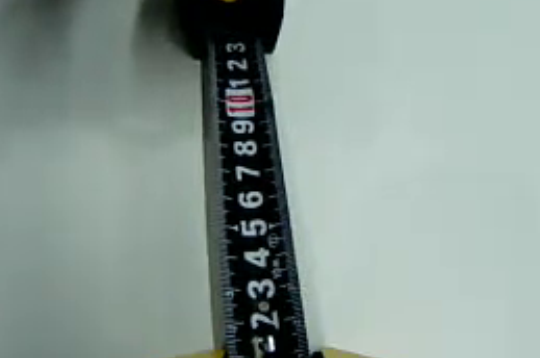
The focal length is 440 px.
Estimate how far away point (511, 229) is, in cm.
14.4
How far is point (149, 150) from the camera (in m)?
0.164
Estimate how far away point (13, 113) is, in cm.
17.5
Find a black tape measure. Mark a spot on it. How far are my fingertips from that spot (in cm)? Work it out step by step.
Where the fingertips would meet: pixel (270, 347), depth ≈ 12.5 cm
Black tape measure: pixel (257, 288), depth ≈ 12.5 cm
Ahead = object depth − fingertip depth = 12.5 − 12.5 = 0.0 cm
Right of the fingertips ≈ -0.4 cm
Down from the fingertips ≈ -2.0 cm
Straight-line distance = √(ahead² + right² + down²) = √(0.0² + (-0.4)² + (-2.0)²) = 2.0 cm
